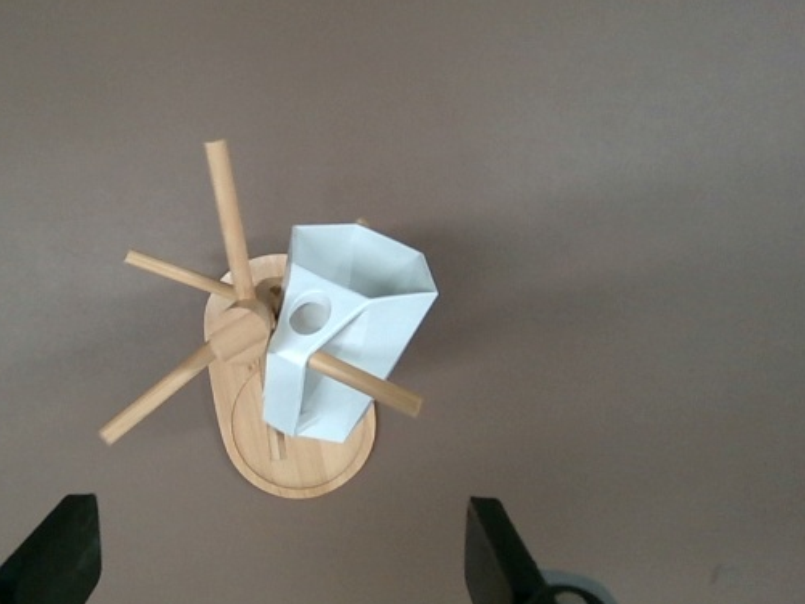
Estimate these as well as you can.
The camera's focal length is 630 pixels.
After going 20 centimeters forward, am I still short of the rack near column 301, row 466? Yep.
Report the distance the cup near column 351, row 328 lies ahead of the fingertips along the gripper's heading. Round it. 14 centimeters.
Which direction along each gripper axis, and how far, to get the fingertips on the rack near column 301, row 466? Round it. 1 centimeter to the left, 12 centimeters down and 38 centimeters forward.
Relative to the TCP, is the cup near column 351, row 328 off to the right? Yep.
